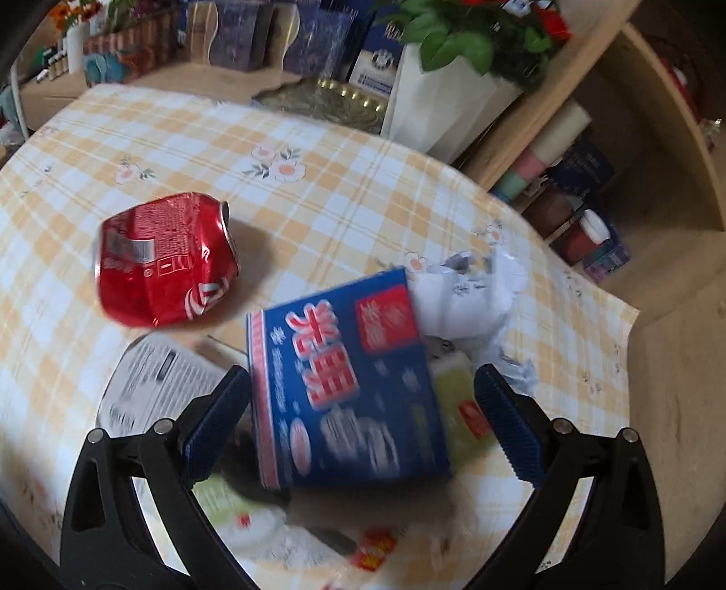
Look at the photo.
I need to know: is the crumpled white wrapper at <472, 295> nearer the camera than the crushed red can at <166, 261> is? no
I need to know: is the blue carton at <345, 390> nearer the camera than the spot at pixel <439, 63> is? yes
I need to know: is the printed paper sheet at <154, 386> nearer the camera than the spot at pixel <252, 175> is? yes
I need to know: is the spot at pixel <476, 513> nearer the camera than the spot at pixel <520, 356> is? yes
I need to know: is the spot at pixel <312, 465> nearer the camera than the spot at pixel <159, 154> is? yes
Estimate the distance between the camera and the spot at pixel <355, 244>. 24.2 centimetres
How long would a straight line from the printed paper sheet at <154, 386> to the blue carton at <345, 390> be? 10.0 centimetres
